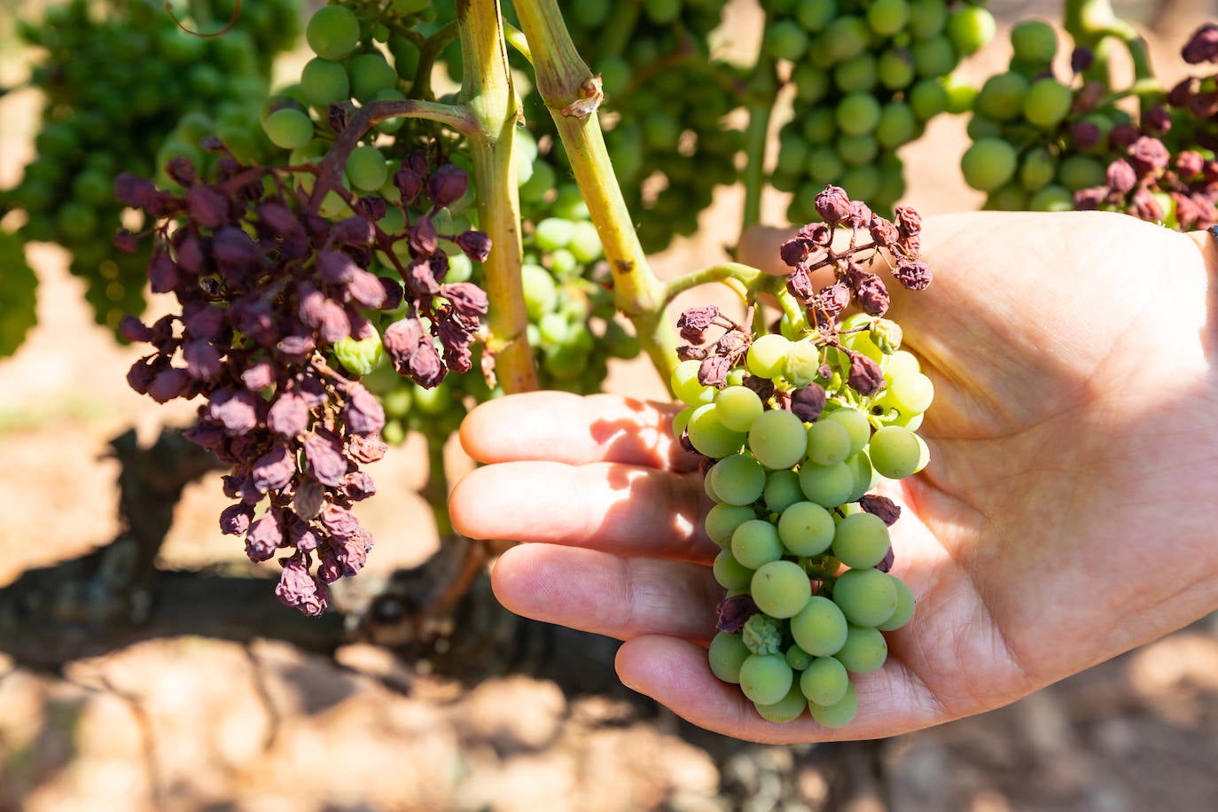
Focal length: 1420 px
depth at the bunch of green grapes near 804,516	298 mm.
depth reading for the surface at 893,605	304 mm.
estimated 3D distance, the surface at 1135,465 to the bunch of green grapes near 804,516	91 mm.
